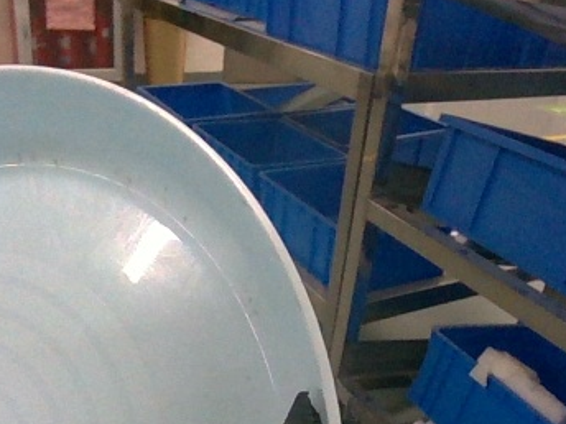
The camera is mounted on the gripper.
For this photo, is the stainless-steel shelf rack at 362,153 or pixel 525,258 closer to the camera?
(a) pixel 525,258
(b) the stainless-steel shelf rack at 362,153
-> a
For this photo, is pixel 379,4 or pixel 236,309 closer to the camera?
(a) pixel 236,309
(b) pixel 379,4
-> a
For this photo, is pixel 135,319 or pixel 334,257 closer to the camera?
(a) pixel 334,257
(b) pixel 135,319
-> b
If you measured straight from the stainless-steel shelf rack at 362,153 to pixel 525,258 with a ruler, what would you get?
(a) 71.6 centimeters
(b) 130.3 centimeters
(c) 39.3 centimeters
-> c
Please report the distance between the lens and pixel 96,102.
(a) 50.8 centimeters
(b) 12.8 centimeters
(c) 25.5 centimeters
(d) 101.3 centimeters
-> b
